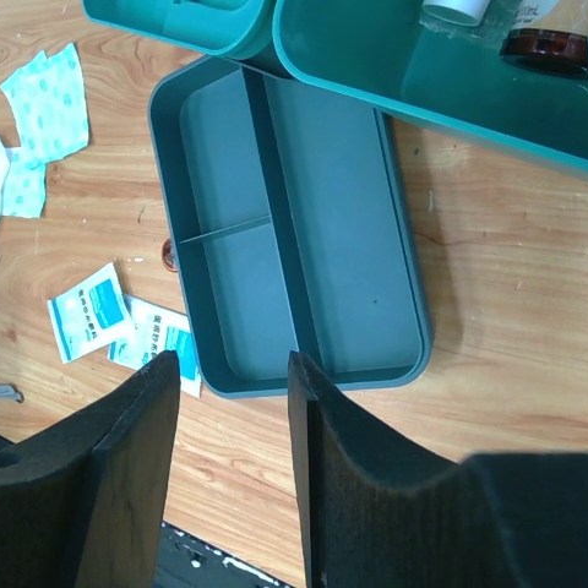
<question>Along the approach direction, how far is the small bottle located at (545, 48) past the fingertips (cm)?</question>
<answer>13.0 cm</answer>
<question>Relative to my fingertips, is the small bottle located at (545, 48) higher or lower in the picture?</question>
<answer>higher</answer>
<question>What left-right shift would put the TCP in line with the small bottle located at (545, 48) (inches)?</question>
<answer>4.9 in to the right</answer>
